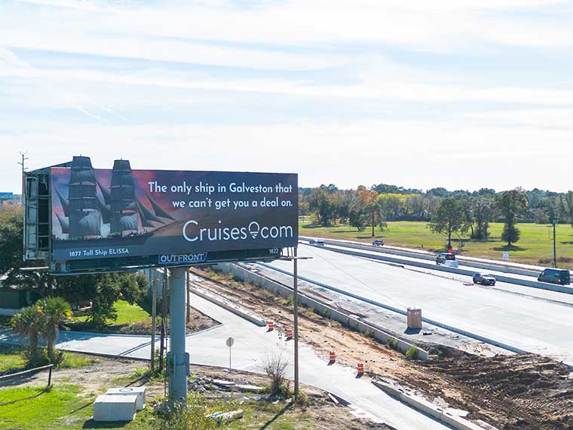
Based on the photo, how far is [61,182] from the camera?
2105 centimetres

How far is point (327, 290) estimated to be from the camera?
60.8 metres

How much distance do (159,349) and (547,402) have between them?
1887cm

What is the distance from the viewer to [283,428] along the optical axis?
23.4m

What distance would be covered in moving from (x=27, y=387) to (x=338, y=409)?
12.8 meters

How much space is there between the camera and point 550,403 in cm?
2747

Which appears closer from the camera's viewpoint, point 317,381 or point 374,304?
point 317,381

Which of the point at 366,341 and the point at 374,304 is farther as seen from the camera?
the point at 374,304

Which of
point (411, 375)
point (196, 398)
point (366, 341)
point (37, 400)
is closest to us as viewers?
point (196, 398)

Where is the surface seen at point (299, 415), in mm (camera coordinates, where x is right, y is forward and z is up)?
(503, 25090, -7397)

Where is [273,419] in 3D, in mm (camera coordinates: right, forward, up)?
(-437, 24519, -7348)

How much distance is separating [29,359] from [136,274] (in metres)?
16.7

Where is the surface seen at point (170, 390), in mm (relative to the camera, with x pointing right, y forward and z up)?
(-3947, 23530, -6030)

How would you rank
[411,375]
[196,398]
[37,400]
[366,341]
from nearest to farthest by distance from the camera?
[196,398], [37,400], [411,375], [366,341]

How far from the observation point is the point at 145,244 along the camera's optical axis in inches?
884

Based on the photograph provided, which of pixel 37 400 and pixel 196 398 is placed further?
pixel 37 400

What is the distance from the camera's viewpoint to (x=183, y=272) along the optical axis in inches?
946

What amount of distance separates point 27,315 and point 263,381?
1118cm

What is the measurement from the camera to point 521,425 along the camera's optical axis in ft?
82.6

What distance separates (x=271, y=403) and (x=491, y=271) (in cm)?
5198

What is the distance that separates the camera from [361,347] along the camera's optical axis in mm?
38878

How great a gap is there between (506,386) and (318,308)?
22.4 metres

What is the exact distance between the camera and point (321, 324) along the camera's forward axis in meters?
46.7
